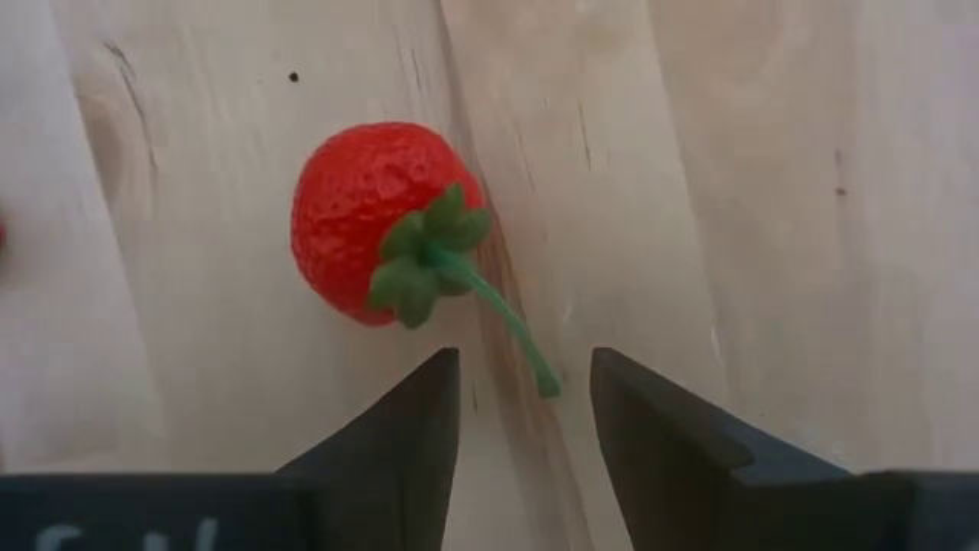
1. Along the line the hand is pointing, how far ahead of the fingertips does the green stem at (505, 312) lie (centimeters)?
0.7 cm
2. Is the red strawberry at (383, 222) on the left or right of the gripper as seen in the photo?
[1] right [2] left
2
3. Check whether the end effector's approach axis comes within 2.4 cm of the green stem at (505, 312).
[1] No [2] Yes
2
